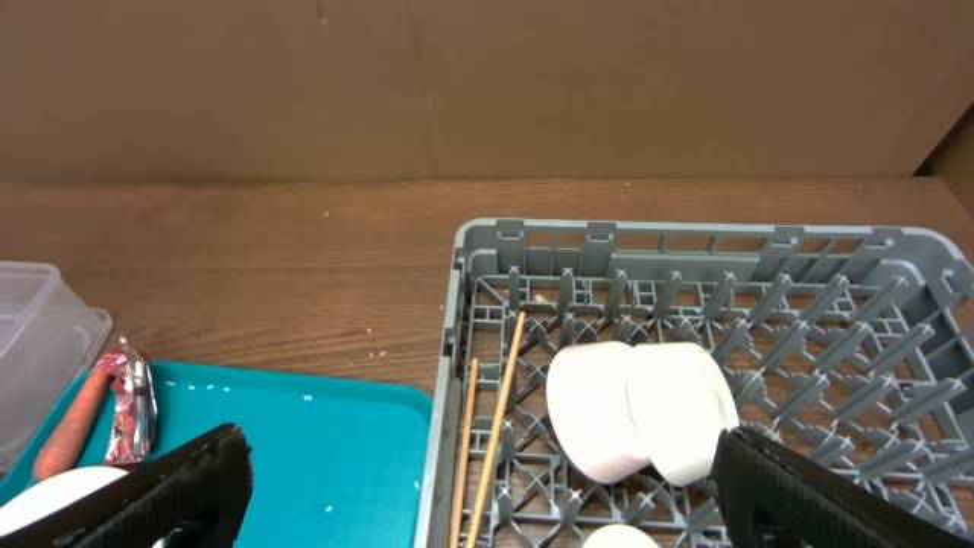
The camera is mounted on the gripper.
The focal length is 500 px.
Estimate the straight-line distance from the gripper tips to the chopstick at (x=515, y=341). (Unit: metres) Approximately 0.339m.
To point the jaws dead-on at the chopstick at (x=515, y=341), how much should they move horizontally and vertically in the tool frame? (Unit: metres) 0.026m right, 0.163m down.
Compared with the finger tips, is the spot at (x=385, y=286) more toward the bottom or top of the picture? Top.
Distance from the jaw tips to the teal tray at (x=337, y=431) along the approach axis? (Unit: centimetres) Approximately 31.1cm.
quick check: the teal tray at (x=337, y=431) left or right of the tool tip Left.
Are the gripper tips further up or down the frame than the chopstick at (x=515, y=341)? Down.
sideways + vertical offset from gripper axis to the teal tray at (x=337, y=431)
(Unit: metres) 0.148m left, 0.280m down.
